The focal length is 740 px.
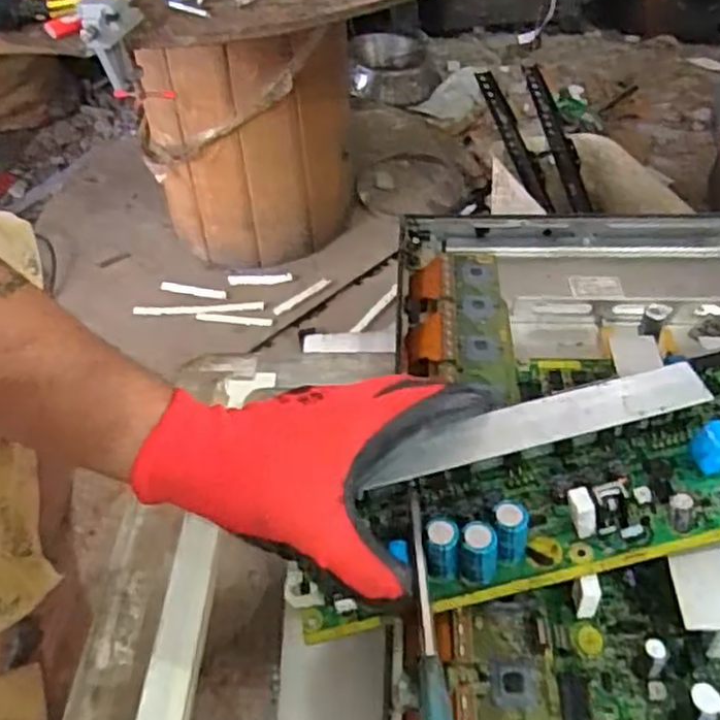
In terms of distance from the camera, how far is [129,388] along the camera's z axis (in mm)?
372

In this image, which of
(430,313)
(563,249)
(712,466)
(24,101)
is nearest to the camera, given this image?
(712,466)

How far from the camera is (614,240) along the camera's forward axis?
2.075 feet

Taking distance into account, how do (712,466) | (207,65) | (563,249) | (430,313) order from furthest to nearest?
(207,65)
(563,249)
(430,313)
(712,466)

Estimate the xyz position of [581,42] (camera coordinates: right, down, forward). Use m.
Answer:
(0.513, -0.740, 1.622)

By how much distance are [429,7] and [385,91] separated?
35.2 cm

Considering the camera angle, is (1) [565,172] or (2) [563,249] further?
(1) [565,172]

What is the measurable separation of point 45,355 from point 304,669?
0.790ft

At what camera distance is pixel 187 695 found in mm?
441

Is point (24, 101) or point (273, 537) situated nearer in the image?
point (273, 537)

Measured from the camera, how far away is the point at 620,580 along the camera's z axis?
17.02 inches

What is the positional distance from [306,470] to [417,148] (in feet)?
3.31

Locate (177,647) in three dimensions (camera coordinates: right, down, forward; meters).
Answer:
(-0.105, 0.160, 0.459)

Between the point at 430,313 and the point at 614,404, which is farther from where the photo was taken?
the point at 430,313

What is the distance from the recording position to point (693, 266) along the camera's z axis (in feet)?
2.03

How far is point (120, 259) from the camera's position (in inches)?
43.88

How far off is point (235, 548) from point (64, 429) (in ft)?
1.47

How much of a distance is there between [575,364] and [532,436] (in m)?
0.13

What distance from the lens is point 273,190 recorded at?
0.99m

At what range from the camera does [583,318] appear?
1.891 ft

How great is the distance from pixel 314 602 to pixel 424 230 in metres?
0.34

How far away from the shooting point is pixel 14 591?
48.2cm

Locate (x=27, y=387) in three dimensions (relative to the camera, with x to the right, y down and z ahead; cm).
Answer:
(-16.1, 1.0, 36.2)
